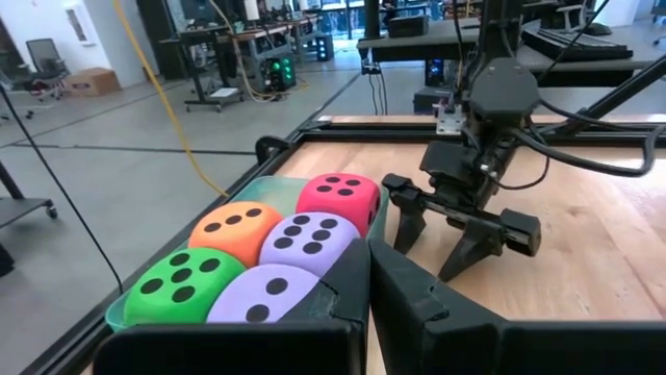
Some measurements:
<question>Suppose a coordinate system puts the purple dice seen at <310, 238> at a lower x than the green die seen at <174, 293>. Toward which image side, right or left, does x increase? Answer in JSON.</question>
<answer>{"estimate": "left"}</answer>
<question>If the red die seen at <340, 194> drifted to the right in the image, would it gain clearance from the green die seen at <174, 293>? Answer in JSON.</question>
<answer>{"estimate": "yes"}</answer>
